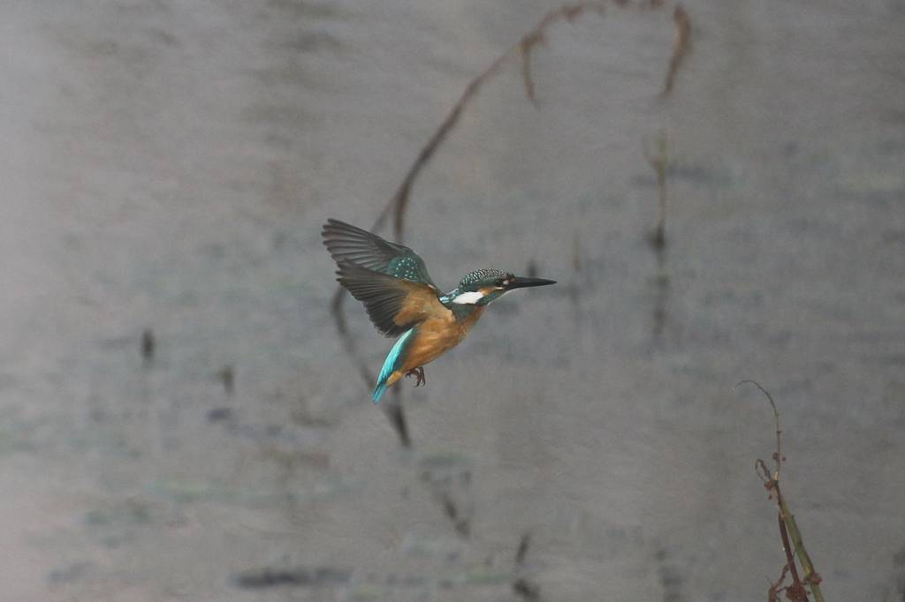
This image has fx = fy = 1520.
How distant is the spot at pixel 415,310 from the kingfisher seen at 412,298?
1.0 centimetres
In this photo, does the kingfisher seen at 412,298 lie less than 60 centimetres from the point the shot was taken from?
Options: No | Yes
No
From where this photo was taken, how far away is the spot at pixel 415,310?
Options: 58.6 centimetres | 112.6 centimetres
112.6 centimetres
